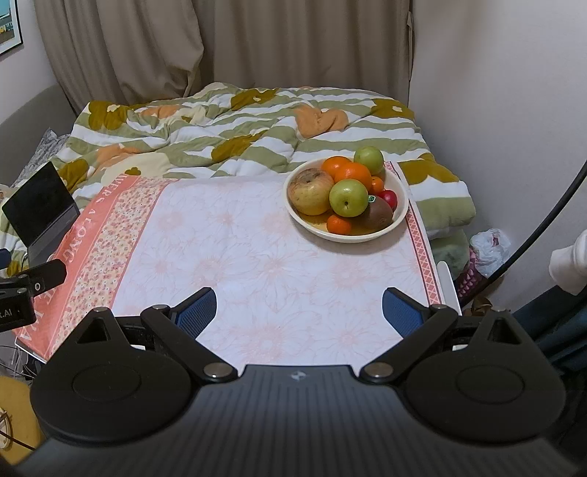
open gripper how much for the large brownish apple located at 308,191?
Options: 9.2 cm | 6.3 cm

6.3 cm

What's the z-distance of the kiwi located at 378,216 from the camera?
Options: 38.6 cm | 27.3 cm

38.6 cm

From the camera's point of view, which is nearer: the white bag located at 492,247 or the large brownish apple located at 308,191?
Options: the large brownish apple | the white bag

the large brownish apple

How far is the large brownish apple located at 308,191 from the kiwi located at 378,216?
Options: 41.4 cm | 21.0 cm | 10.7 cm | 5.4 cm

10.7 cm

